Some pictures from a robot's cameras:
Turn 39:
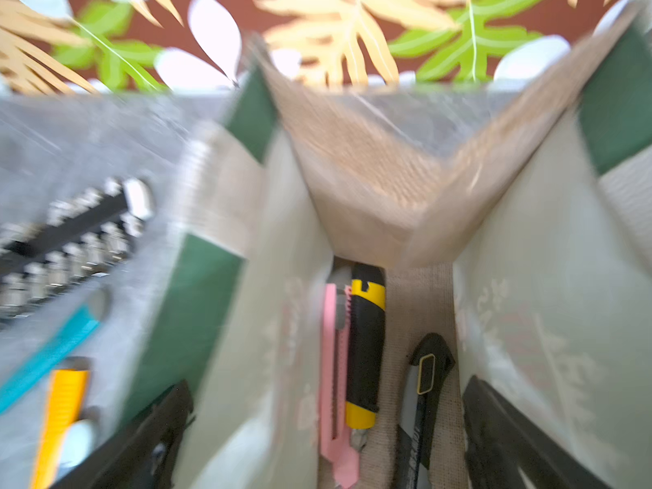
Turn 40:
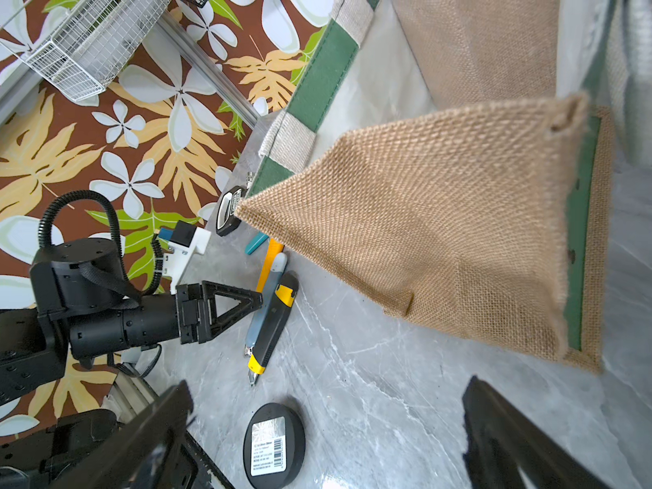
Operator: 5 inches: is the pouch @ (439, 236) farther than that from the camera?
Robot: yes
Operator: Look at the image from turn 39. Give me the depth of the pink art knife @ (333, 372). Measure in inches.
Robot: roughly 10.2 inches
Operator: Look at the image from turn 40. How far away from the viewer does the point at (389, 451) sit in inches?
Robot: roughly 10.6 inches
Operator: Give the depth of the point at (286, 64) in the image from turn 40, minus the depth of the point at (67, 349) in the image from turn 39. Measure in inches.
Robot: 15.3 inches
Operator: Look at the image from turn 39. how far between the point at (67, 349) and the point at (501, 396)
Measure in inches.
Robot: roughly 15.8 inches
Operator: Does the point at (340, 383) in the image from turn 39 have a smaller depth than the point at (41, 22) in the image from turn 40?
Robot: yes
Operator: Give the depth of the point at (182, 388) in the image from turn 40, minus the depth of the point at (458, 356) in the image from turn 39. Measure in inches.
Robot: -6.3 inches
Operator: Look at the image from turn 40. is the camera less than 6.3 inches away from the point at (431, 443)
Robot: no
